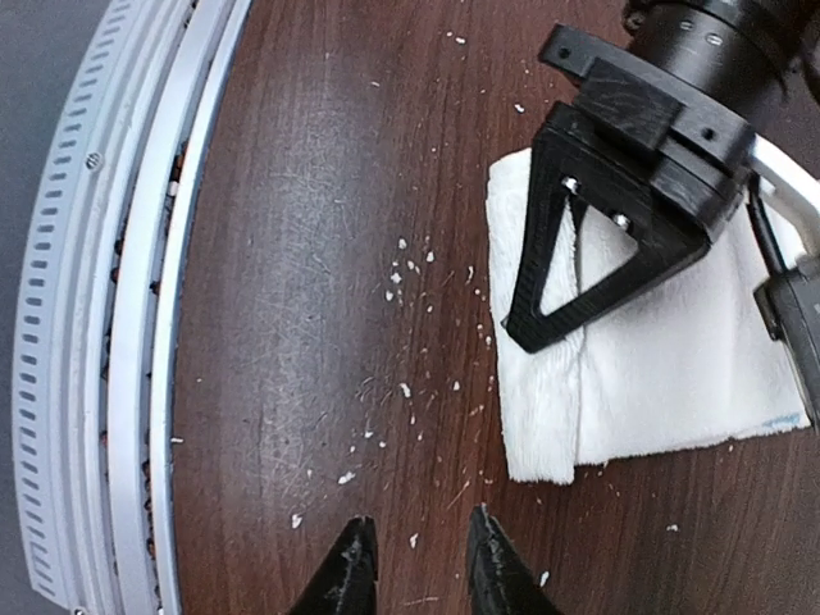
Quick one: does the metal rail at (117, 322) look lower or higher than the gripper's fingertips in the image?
higher

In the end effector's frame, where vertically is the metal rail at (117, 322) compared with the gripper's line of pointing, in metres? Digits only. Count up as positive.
0.004

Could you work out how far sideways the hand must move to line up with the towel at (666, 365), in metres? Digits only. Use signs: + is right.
0.104

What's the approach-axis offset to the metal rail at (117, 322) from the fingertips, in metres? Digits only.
0.104

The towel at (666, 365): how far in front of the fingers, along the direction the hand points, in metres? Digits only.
0.075

